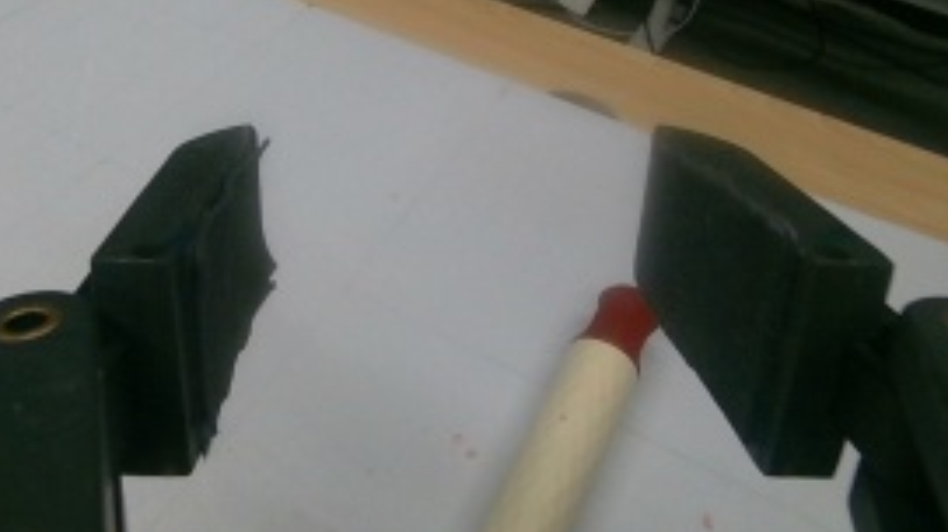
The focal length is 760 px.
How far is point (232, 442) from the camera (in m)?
0.231
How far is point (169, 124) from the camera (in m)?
0.336
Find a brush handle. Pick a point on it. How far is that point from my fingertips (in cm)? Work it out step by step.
Where the fingertips would meet: at (450, 204), depth ~ 11.2 cm
Brush handle: at (557, 439), depth ~ 21.8 cm
Ahead = object depth - fingertip depth = 21.8 - 11.2 = 10.6 cm
Right of the fingertips ~ 3.9 cm
Down from the fingertips ~ 7.4 cm
Distance = sqrt(ahead**2 + right**2 + down**2) = sqrt(10.6**2 + 3.9**2 + 7.4**2) = 13.5 cm
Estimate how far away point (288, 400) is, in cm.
24.2
